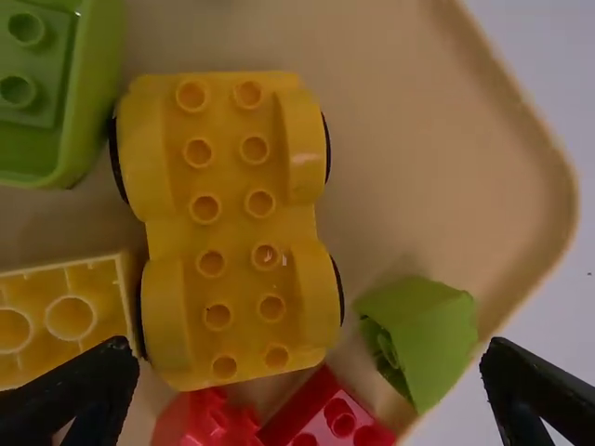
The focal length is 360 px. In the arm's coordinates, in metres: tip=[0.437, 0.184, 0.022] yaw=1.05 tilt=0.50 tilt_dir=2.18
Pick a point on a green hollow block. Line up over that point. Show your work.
Green hollow block: at (418, 325)
Where the gripper would land: (293, 335)
Offset right in the picture ~ 0.040 m
Offset up in the picture ~ 0.002 m
Picture right, in the arm's axes = (cos(yaw), sin(yaw)) = (cos(1.05), sin(1.05)) = (0.498, 0.867)
Picture up, in the arm's axes = (-sin(yaw), cos(yaw)) = (-0.867, 0.498)
Move = offset right * picture right + offset up * picture up = 0.040 * (0.498, 0.867) + 0.002 * (-0.867, 0.498) = (0.018, 0.036) m
New position = tip + move = (0.437, 0.184) + (0.018, 0.036) = (0.455, 0.220) m
Distance to move = sqrt(0.018**2 + 0.036**2) = 0.040 m
Lined up to begin with (within 0.02 m)? 0.040 >= 0.02, so no
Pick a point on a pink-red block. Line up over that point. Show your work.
Pink-red block: at (199, 418)
Where the gripper would land: (293, 335)
Offset right in the picture ~ -0.029 m
Offset up in the picture ~ -0.024 m
Picture right, in the arm's axes = (cos(yaw), sin(yaw)) = (cos(1.05), sin(1.05)) = (0.498, 0.867)
Picture up, in the arm's axes = (-sin(yaw), cos(yaw)) = (-0.867, 0.498)
Move = offset right * picture right + offset up * picture up = -0.029 * (0.498, 0.867) + (-0.024) * (-0.867, 0.498) = (0.006, -0.037) m
New position = tip + move = (0.437, 0.184) + (0.006, -0.037) = (0.443, 0.147) m
Distance to move = sqrt(0.006**2 + (-0.037)**2) = 0.037 m
Lined up to begin with (within 0.02 m)? 0.037 >= 0.02, so no
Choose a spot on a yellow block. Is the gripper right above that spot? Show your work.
Yellow block: at (224, 149)
Where the gripper would land: (293, 335)
Offset right in the picture ~ -0.021 m
Offset up in the picture ~ 0.058 m
Picture right, in the arm's axes = (cos(yaw), sin(yaw)) = (cos(1.05), sin(1.05)) = (0.498, 0.867)
Picture up, in the arm's axes = (-sin(yaw), cos(yaw)) = (-0.867, 0.498)
Move = offset right * picture right + offset up * picture up = -0.021 * (0.498, 0.867) + 0.058 * (-0.867, 0.498) = (-0.061, 0.011) m
New position = tip + move = (0.437, 0.184) + (-0.061, 0.011) = (0.376, 0.195) m
Distance to move = sqrt((-0.061)**2 + 0.011**2) = 0.062 m
Lined up (within 0.02 m)? 0.062 >= 0.02, so no
